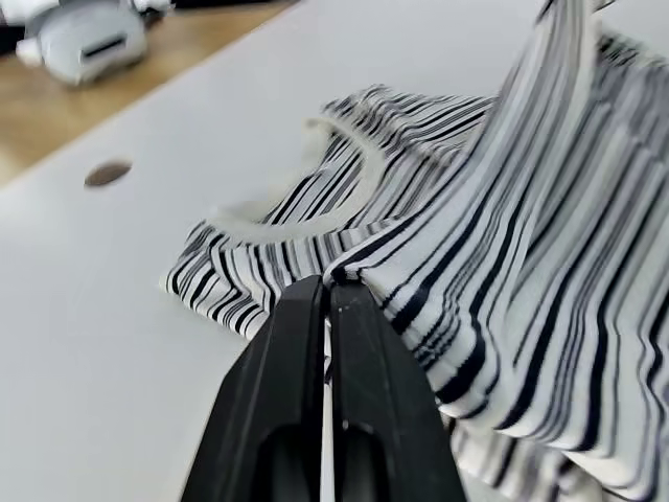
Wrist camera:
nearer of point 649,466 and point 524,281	Point 649,466.
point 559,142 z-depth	0.17 m.
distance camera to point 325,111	0.30 m.
